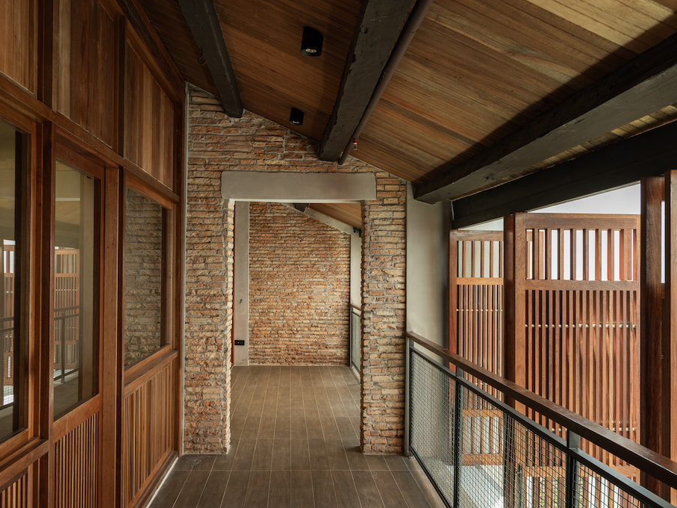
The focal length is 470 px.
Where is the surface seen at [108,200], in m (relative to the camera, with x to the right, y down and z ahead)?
(-1.34, -0.31, 2.62)

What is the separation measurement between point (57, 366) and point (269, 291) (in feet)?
23.0

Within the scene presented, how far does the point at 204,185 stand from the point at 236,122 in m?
0.66

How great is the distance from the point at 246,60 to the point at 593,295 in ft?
10.5

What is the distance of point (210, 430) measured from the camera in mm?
4124

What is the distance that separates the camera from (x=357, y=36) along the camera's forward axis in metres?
1.94

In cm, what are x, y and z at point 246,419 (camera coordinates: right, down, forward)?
(-106, 190, 521)

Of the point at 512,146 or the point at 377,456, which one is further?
the point at 377,456

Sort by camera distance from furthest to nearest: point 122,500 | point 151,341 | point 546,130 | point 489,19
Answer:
point 151,341 > point 122,500 > point 546,130 > point 489,19

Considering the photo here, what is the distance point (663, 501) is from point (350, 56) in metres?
1.96

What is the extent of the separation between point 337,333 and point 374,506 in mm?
5768

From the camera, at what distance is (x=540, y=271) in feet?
12.4

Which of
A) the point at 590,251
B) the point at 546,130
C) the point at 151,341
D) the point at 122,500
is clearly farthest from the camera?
the point at 590,251

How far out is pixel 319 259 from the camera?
9176 mm

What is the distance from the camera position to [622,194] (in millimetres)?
4668

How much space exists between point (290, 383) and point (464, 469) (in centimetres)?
433

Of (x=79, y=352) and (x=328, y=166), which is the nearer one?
(x=79, y=352)

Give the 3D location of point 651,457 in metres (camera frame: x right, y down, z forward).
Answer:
(0.90, 0.59, 1.40)

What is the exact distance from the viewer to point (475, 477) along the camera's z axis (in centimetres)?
295

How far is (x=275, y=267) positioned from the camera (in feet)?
29.8

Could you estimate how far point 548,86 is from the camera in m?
2.08

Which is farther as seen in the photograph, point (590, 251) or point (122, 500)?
point (590, 251)

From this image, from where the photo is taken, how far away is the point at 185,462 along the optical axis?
3923mm
